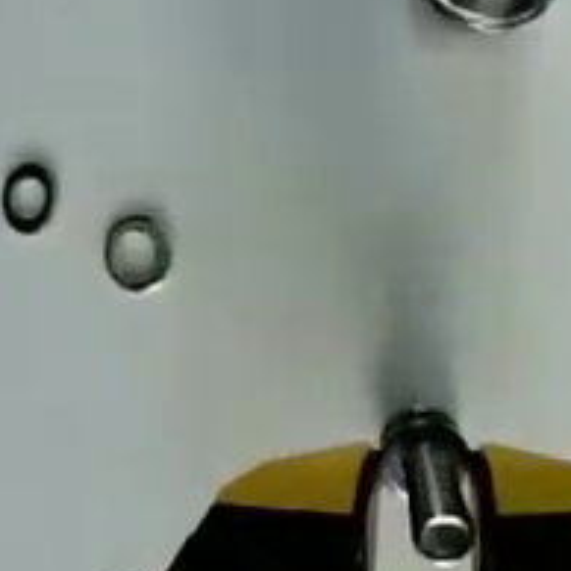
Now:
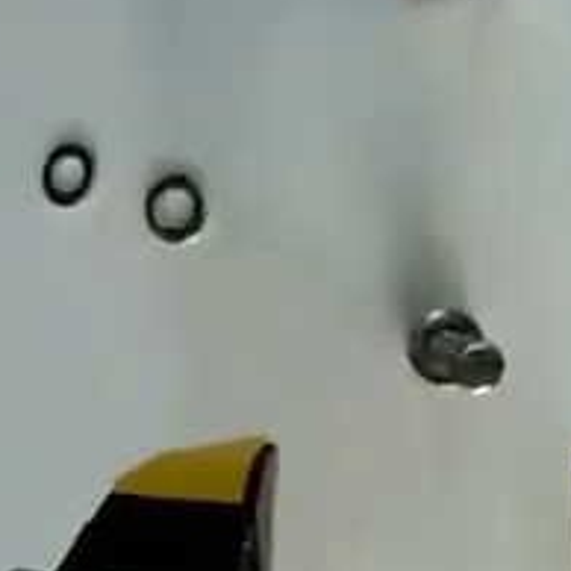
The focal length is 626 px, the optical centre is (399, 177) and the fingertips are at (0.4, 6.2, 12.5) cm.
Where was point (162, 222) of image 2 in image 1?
[121, 267]
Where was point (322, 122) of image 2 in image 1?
[307, 170]
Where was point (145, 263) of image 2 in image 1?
[104, 308]
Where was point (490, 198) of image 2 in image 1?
[488, 275]
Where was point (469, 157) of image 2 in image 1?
[470, 226]
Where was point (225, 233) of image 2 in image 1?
[188, 285]
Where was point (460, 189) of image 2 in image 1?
[455, 262]
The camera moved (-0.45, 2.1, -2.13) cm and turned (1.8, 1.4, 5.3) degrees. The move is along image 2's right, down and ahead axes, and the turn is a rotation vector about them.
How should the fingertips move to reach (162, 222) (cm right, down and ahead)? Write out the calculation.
Match in image 1: (121, 267)
Lens distortion: significant, but it mostly cancels in the depth
Without the rotation = (121, 267) rotated by (-1.8, -1.4, -5.3) degrees = (111, 315)
Parallax in y = 315 - 222 = 93 px
Pixels from centre = 315 - 177 = 138 px
Depth = (focal length · move down - pixels from centre · move ahead) / parallax = (626 · 2.1 - 138 · (-2.13)) / 93 = (1314.6 - (-293.94)) / 93 = 1608.54 / 93 = 17.3 cm
Right of the camera ≈ -6.9 cm
Down from the camera ≈ 1.3 cm
From the fingertips = (right, down, depth) - fingertips = (-6.9, 1.3, 17.3) - (0.4, 6.2, 12.5) = (-7.3, -4.9, 4.8) cm
Between the fingers? no
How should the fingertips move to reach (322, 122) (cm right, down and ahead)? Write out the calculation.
Match in image 1: (307, 170)
Lens distortion: small
Without the rotation = (307, 170) rotated by (-1.8, -1.4, -5.3) degrees = (292, 199)
Parallax in y = 199 - 122 = 77 px
Pixels from centre = 199 - 177 = 22 px
Depth = (focal length · move down - pixels from centre · move ahead) / parallax = (626 · 2.1 - 22 · (-2.13)) / 77 = (1314.6 - (-46.86)) / 77 = 1361.46 / 77 = 17.7 cm
Right of the camera = (x - centre x) · depth / focal length = (322 - 399) · 17.7 / 626 = -2.2 cm
Down from the camera = (y - centre y) · depth / focal length = (122 - 177) · 17.7 / 626 = -1.6 cm
From the fingertips = (right, down, depth) - fingertips = (-2.2, -1.6, 17.7) - (0.4, 6.2, 12.5) = (-2.6, -7.8, 5.2) cm
Between the fingers? no
